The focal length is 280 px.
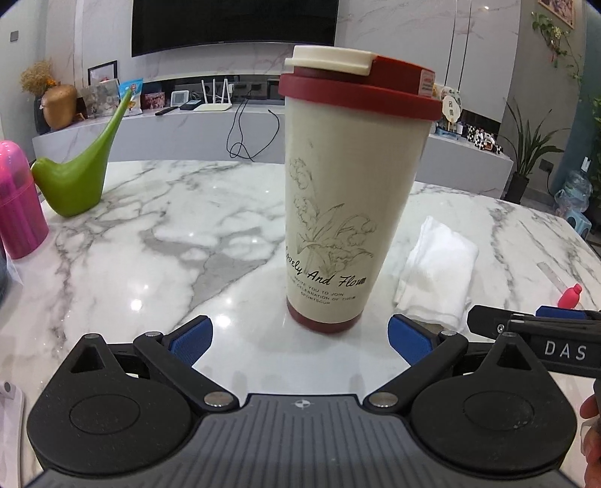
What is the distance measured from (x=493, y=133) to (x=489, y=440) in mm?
1987

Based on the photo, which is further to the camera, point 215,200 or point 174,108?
point 174,108

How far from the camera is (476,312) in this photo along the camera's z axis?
0.15 m

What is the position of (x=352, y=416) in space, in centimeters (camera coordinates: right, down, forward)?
(1.1, 3.7, 5.4)

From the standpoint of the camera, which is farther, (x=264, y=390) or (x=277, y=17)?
(x=277, y=17)

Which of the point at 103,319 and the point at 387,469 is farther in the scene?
the point at 103,319

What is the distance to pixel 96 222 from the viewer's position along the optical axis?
0.29 m

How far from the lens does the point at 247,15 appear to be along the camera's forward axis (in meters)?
1.04

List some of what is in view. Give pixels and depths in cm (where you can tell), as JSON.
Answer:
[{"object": "pink container", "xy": [18, 202]}, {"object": "marble table", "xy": [150, 240], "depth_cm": 27.7}, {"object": "green watering can", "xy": [78, 169], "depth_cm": 27.8}, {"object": "tall cream travel cup", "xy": [349, 195], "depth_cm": 13.0}]

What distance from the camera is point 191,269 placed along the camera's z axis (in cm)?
24.9

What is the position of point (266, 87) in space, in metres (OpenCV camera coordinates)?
(-0.197, -0.918, 1.375)

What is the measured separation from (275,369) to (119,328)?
0.13 meters

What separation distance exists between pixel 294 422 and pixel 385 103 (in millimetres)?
111

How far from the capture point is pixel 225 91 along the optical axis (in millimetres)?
1334

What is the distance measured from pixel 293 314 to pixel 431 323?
0.360 feet

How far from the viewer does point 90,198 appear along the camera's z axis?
30.9cm

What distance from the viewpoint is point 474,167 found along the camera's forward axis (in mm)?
1320

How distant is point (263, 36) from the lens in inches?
44.31
